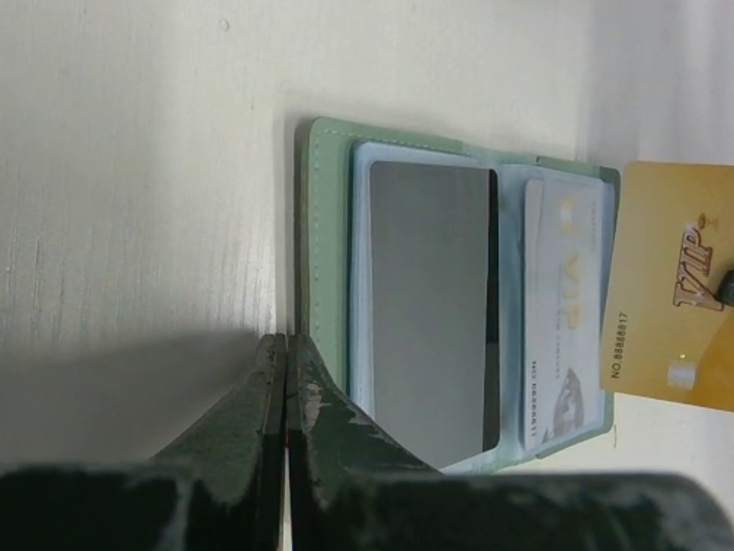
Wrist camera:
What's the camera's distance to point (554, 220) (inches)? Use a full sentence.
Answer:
Relative to the camera, point (554, 220) sits at a depth of 8.4 inches.
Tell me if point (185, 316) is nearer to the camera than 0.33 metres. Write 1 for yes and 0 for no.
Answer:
1
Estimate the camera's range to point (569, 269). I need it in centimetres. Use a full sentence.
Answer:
The estimated depth of point (569, 269) from the camera is 22.2 centimetres.
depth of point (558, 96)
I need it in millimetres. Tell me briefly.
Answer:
Point (558, 96) is at a depth of 238 millimetres.
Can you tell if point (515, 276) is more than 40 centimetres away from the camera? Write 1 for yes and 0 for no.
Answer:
0
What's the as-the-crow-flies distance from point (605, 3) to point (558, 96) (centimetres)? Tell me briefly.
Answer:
The distance from point (605, 3) to point (558, 96) is 5.6 centimetres.
